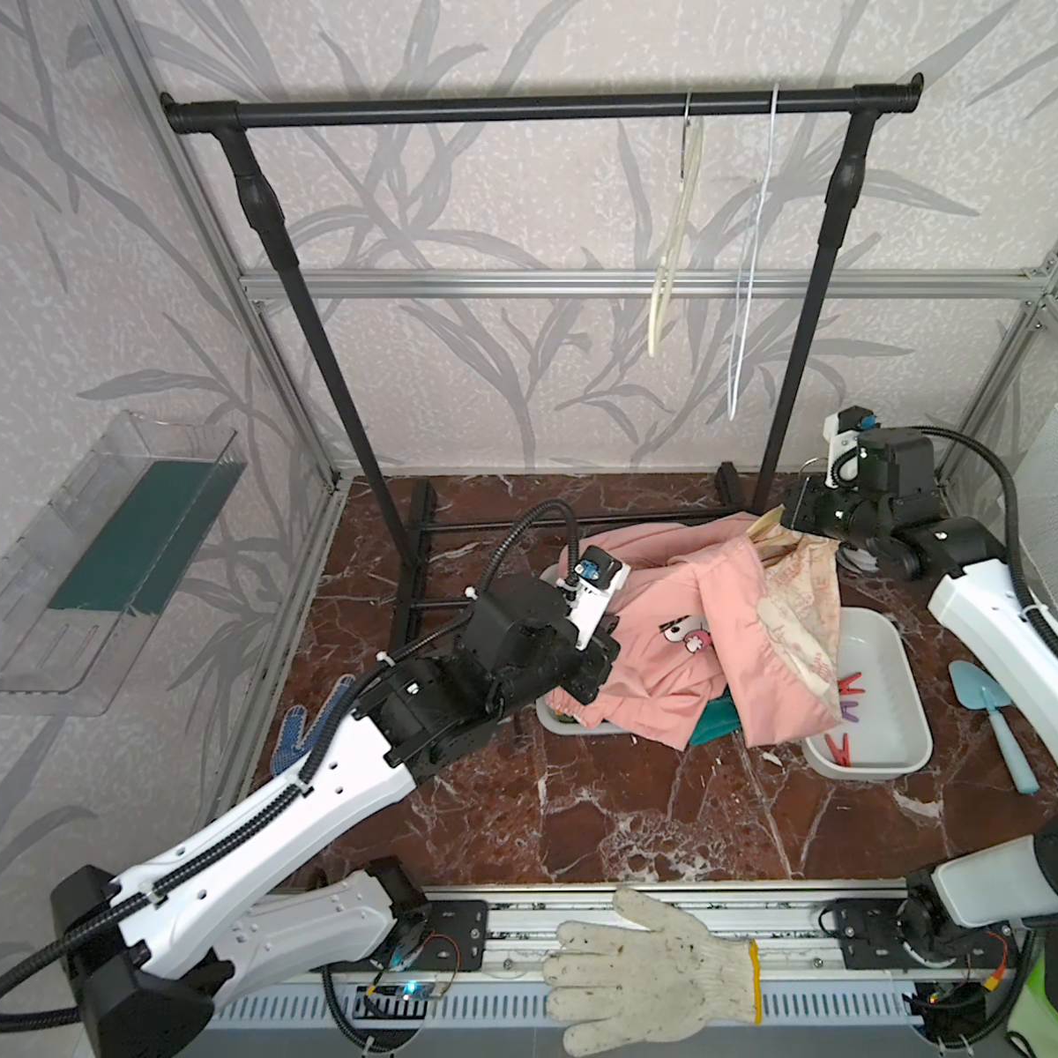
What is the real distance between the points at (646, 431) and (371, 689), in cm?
82.0
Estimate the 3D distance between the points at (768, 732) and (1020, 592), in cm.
34.1
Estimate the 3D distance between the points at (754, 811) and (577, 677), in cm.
38.4
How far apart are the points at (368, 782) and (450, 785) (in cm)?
44.7
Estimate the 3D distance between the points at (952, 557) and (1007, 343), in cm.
68.7
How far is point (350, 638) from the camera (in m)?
1.008
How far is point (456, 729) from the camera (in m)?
0.482
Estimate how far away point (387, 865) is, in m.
0.679
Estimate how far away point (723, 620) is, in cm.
71.4
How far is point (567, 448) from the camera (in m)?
1.224
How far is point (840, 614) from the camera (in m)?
0.932
